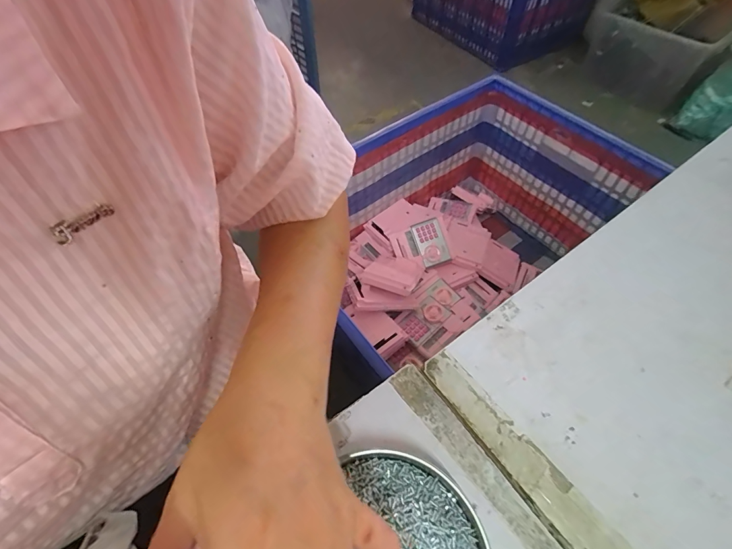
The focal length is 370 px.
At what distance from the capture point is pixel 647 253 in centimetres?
40.8

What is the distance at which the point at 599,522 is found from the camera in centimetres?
25.6

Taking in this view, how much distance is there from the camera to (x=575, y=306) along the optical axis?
0.35m

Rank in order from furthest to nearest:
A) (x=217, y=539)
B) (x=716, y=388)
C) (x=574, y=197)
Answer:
(x=574, y=197), (x=716, y=388), (x=217, y=539)

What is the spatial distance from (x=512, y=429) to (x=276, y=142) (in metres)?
0.28

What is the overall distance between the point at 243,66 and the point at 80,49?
7.7 cm

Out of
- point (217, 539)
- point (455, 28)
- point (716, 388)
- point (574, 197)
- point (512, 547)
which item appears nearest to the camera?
point (217, 539)

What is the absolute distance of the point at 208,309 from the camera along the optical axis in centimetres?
25.3

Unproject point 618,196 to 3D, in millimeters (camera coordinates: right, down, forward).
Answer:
(639, -198, 936)

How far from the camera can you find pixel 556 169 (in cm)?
103.8

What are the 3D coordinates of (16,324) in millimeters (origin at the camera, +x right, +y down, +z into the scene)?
(-165, 24, 175)

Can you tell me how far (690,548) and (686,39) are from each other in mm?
1780

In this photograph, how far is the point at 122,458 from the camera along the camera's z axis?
0.811ft

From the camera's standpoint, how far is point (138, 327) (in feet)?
0.70

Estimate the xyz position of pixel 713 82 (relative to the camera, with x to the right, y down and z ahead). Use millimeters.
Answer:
(1280, -707, 1362)

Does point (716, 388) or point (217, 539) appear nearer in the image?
point (217, 539)

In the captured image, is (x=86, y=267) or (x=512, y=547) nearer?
(x=86, y=267)

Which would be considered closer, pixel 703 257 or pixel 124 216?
pixel 124 216

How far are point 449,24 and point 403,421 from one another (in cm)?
231.6

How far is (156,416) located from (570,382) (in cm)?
31.9

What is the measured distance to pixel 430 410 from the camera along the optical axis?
0.31 meters

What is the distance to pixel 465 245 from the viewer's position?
1095 mm

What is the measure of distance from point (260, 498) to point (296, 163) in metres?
0.20
